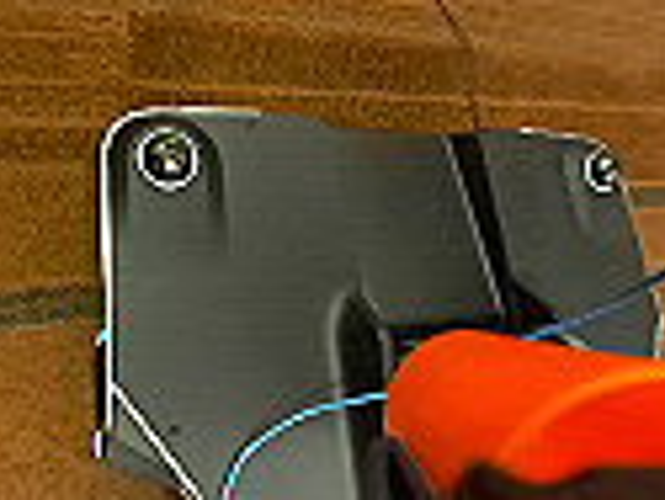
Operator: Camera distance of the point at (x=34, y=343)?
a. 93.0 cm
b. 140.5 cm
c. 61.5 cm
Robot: c
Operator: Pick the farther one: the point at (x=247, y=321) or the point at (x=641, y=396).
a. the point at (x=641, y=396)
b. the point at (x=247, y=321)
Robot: b
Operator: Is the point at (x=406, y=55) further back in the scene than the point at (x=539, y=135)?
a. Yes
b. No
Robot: a
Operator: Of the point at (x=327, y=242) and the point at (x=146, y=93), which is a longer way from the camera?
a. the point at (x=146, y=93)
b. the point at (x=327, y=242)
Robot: a
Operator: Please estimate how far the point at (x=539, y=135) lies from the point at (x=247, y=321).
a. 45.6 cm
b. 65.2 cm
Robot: a
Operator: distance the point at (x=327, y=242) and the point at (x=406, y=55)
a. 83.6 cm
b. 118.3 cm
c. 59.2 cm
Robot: c
